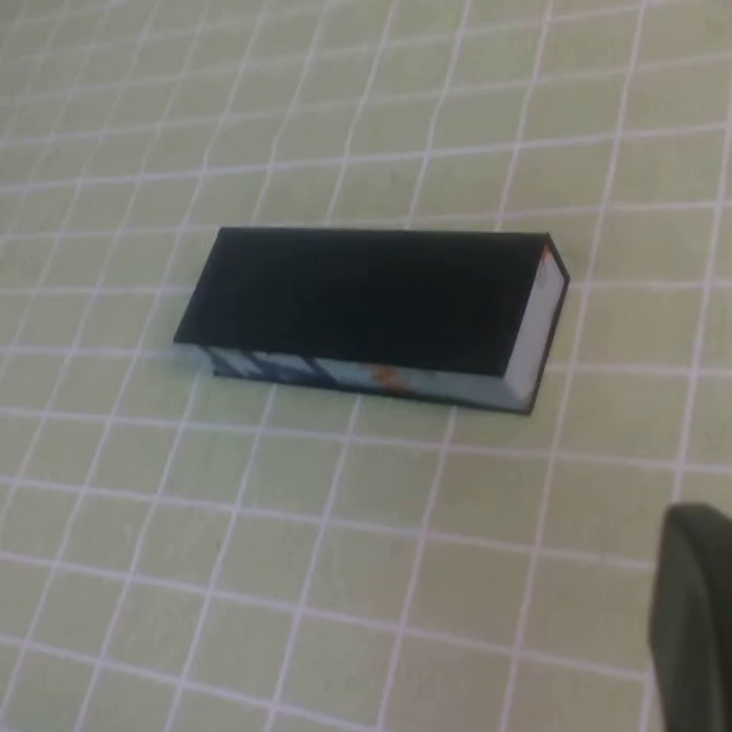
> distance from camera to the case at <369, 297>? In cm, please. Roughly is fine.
42 cm
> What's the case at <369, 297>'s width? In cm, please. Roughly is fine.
7 cm
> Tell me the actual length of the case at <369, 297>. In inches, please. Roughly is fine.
7 in
